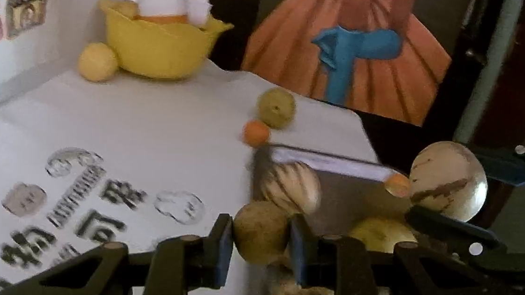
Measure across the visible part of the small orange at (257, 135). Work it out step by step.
True span ≈ 3.4 cm
Opposite edges: (244, 126), (267, 142)
Span in the image = sqrt((267 - 244)^2 + (142 - 126)^2) = 28 px
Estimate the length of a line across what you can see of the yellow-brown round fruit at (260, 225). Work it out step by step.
True span ≈ 2.8 cm
Opposite edges: (255, 264), (264, 201)
Span in the image = sqrt((264 - 255)^2 + (264 - 201)^2) = 64 px
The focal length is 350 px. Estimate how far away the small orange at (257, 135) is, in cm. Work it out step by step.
Depth = focal length * true span / span in the image = 350 * 3.4 / 28 = 42.5 cm
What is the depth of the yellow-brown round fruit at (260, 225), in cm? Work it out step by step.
Depth = focal length * true span / span in the image = 350 * 2.8 / 64 = 15.3 cm
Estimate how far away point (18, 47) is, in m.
0.325
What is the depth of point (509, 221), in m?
0.692
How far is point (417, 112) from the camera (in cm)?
101.4
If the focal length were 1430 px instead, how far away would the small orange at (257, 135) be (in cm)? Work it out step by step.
Depth = focal length * true span / span in the image = 1430 * 3.4 / 28 = 173.6 cm
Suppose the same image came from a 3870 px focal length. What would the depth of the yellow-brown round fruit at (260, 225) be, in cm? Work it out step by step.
Depth = focal length * true span / span in the image = 3870 * 2.8 / 64 = 169.3 cm
